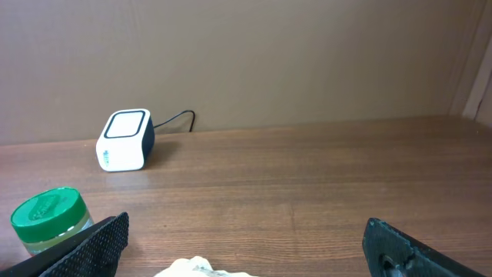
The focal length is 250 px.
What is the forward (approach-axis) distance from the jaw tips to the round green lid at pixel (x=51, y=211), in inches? 5.3
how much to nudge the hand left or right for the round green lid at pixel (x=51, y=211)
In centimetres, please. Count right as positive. -20.7
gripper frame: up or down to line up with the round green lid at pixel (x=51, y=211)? down
